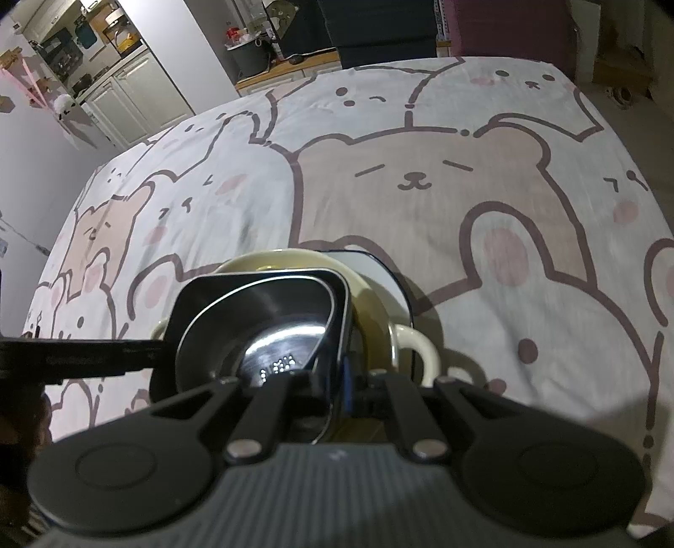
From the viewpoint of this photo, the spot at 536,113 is 0.32 m away.
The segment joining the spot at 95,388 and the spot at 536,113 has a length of 0.72 m.
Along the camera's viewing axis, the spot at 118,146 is 2.29 m out.
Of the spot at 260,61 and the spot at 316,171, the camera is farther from the spot at 260,61.
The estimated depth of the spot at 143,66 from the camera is 1.58 m.
